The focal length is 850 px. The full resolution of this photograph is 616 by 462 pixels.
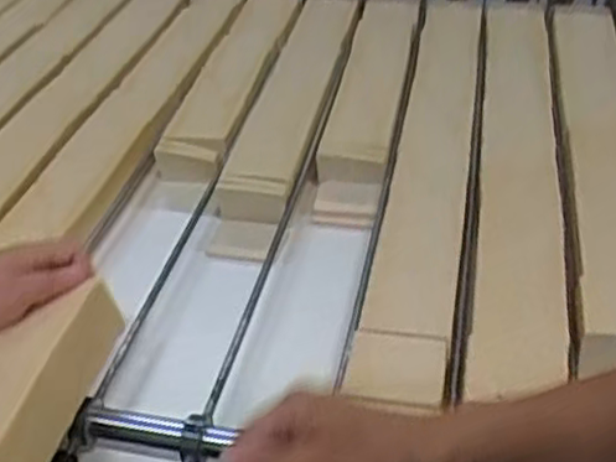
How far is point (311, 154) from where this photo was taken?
38.91 inches

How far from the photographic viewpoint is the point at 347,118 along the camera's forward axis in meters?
1.008

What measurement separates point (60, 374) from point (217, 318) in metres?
0.296

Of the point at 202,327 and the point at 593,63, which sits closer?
the point at 202,327

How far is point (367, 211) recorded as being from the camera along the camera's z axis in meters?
0.942

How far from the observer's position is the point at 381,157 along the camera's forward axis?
978 millimetres

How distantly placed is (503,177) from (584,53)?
333mm

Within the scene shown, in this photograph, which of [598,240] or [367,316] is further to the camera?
[598,240]

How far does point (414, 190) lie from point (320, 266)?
12.6cm

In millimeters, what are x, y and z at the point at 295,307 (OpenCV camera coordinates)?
(-12, 76, 842)

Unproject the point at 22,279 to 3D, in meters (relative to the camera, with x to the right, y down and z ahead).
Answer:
(-0.218, 0.037, 0.641)

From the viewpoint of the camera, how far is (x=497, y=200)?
0.866 meters

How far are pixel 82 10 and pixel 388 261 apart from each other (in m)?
0.824

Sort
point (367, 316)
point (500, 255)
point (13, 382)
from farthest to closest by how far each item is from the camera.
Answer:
point (500, 255)
point (367, 316)
point (13, 382)

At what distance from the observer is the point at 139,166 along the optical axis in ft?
3.260

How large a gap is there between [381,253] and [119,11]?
0.820m

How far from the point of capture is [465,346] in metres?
0.707

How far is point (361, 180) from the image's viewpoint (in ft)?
3.266

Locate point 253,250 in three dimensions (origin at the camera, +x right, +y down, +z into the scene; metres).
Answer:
(-0.057, 0.021, 0.886)

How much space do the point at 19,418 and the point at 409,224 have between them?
417 millimetres

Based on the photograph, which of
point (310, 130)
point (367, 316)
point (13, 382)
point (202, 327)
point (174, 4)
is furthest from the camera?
point (174, 4)

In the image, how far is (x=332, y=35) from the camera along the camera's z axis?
49.06 inches

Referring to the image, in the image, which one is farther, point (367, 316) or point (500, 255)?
point (500, 255)
